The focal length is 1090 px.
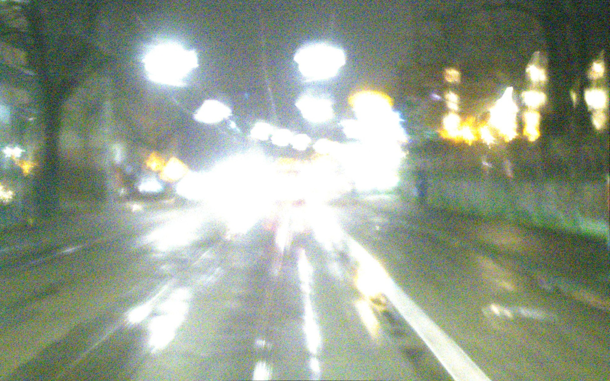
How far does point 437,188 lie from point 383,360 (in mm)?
38101

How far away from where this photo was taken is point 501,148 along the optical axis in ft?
113

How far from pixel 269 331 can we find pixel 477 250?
12.5m

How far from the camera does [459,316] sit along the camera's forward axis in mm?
11736

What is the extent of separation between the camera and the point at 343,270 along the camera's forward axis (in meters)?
17.4

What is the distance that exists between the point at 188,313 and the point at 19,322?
5.92 feet

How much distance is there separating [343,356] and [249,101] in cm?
5214

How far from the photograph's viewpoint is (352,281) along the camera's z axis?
15.8 meters

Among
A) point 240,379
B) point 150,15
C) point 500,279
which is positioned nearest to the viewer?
point 240,379

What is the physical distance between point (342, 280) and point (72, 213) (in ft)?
95.1

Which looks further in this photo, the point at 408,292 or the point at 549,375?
the point at 408,292

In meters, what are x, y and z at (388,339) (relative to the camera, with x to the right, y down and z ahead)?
(0.78, 1.40, 10.02)

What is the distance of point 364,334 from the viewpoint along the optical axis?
1045 cm

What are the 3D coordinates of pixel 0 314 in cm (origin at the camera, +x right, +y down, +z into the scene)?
(-331, 139, 1193)

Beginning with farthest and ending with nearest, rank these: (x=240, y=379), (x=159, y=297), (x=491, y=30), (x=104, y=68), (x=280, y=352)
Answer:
(x=491, y=30) → (x=104, y=68) → (x=159, y=297) → (x=280, y=352) → (x=240, y=379)

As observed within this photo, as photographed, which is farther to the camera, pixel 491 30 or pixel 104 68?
pixel 491 30

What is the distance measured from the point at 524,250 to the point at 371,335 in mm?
10516

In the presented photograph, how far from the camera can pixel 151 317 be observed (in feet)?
38.6

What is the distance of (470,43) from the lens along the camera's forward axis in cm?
5627

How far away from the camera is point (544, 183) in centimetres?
2844

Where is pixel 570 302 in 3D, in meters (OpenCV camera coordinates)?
(3.23, 1.39, 13.13)

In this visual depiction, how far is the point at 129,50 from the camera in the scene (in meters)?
41.7
